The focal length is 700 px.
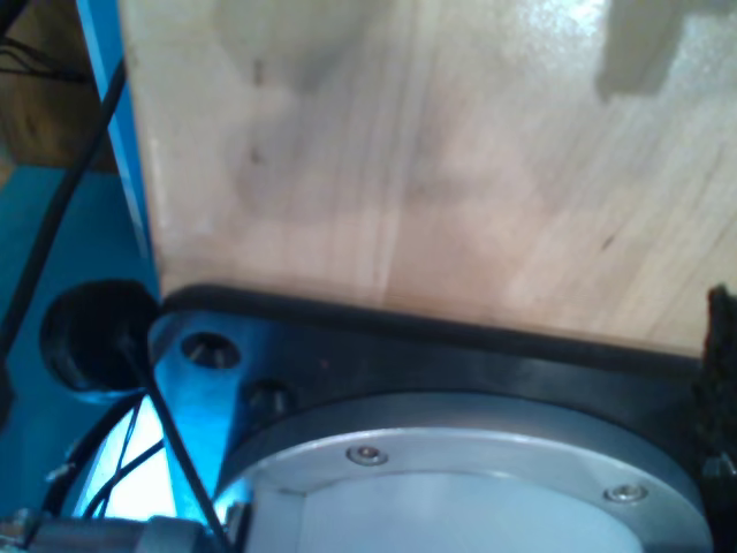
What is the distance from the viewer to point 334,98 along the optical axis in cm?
10.4

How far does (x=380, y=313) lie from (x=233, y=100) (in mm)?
51

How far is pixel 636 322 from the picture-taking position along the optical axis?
0.432ft

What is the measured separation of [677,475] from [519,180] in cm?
7.6

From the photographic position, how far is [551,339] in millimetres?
137

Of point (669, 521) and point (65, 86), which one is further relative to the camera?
point (65, 86)

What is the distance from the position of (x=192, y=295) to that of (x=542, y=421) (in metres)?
0.071

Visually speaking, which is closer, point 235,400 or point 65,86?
point 235,400

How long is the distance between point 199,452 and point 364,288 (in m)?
0.065

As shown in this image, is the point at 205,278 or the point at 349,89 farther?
the point at 205,278

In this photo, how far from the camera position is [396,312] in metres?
0.136

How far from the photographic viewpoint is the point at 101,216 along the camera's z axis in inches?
44.03

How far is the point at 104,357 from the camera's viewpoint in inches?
5.76

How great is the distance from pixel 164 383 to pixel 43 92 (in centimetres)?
106.6

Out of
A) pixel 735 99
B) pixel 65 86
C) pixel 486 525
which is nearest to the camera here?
pixel 735 99

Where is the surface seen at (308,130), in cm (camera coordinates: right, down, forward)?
(-0.9, -2.3, 10.8)

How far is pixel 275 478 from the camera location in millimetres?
152

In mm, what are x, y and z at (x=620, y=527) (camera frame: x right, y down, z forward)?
(54, 52, 151)

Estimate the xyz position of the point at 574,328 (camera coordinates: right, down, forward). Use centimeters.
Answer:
(4.0, 0.9, 13.5)

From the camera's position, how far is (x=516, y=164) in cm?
10.9

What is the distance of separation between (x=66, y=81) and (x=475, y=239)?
108.3 cm

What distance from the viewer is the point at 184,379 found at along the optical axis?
0.148m

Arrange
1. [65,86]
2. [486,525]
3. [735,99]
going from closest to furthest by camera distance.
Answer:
[735,99] → [486,525] → [65,86]
